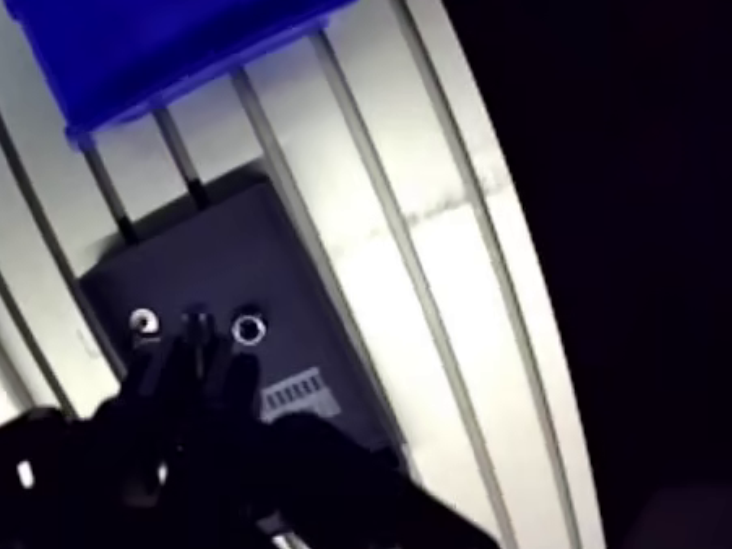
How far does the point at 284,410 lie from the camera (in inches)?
15.18

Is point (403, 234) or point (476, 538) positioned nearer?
point (476, 538)

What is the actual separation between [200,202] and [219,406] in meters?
0.250

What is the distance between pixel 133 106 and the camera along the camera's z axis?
0.875 ft

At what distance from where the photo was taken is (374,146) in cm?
35.2

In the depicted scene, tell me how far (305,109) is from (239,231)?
0.079 metres

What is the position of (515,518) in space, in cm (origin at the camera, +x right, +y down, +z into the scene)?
(11.5, 18.1, 43.3)

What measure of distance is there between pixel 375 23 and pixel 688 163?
1.279 meters

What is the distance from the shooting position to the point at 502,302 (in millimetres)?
384

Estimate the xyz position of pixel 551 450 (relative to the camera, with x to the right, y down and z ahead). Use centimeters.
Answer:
(13.5, 12.5, 42.4)

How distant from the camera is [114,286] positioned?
0.352 m

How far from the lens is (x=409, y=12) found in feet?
1.094

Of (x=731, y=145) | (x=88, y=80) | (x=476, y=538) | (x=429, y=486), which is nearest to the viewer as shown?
(x=476, y=538)

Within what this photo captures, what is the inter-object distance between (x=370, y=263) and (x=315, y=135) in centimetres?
8.2

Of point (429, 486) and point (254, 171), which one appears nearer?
point (254, 171)

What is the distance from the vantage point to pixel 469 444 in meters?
0.413

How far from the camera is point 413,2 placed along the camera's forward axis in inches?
13.05

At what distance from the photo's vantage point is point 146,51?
0.323m

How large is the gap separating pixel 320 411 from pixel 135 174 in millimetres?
186

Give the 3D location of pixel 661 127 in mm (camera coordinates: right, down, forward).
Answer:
(694, -345, 1310)

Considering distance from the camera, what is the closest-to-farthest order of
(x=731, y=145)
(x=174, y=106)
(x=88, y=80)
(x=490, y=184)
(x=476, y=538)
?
(x=476, y=538) < (x=88, y=80) < (x=174, y=106) < (x=490, y=184) < (x=731, y=145)

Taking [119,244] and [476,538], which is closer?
[476,538]

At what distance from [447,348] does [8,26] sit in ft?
1.132
